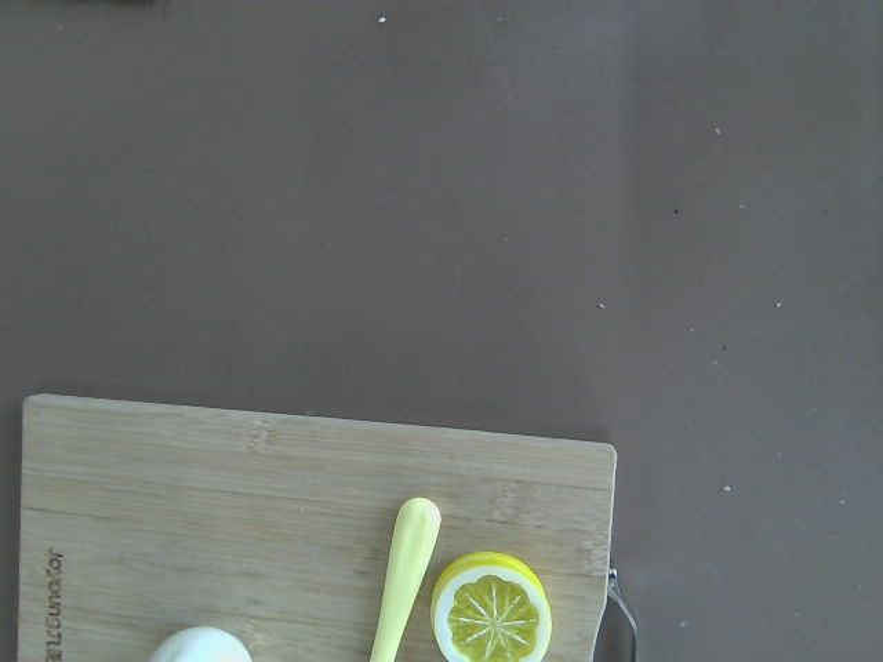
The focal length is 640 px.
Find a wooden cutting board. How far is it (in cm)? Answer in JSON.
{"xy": [173, 517], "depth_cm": 35.2}
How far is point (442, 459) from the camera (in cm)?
32.9
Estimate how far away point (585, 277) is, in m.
0.331
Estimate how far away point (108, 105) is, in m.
0.364
